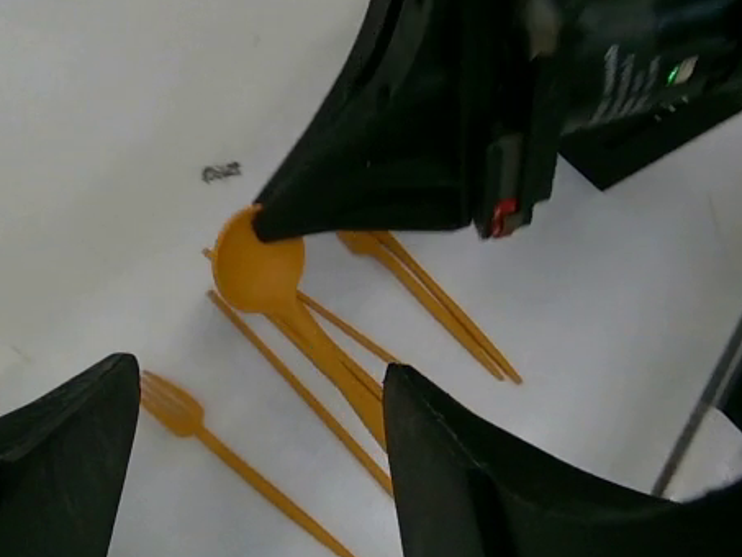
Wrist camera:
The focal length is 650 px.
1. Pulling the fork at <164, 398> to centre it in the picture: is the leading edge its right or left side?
right
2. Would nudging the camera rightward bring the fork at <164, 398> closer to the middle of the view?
no
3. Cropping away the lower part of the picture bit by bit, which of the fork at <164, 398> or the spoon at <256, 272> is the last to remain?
the spoon
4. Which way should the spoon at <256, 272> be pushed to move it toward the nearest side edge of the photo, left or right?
left
